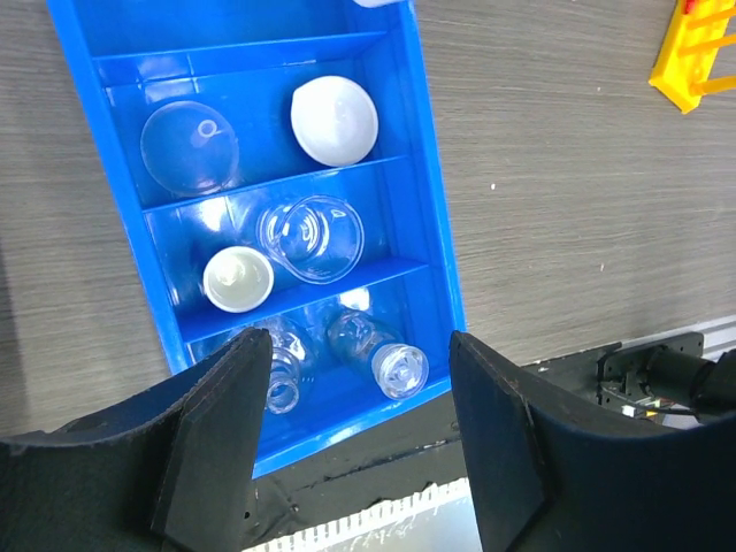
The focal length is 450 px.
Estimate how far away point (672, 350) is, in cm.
56.0
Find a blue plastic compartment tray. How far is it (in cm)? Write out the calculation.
Position in the image: (236, 56)
Endpoints: (131, 245), (434, 144)
Span in pixels = √((434 - 131)² + (245 - 144)²) = 319 px
Actual span ≈ 19.4 cm
Distance from the camera = focal length · actual span / span in pixels = 450 · 19.4 / 319 = 27.4 cm
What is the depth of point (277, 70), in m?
0.329
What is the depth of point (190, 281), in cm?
32.6
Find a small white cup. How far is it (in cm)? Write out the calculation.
Position in the image: (238, 275)
Endpoints: (213, 303), (262, 254)
Span in pixels = √((262 - 213)² + (303 - 254)²) = 69 px
Actual span ≈ 4.5 cm
Distance from the camera = focal length · actual span / span in pixels = 450 · 4.5 / 69 = 29.3 cm
